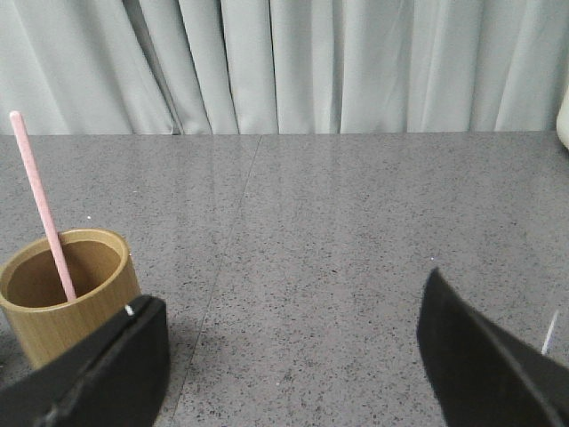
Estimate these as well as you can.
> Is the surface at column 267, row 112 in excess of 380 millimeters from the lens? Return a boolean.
true
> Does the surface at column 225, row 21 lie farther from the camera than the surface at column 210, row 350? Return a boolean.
true
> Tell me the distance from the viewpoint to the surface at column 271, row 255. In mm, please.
488 millimeters
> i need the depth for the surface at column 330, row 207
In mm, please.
565 millimeters
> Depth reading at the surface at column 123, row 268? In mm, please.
286 millimeters
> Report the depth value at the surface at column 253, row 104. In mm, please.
746 millimeters
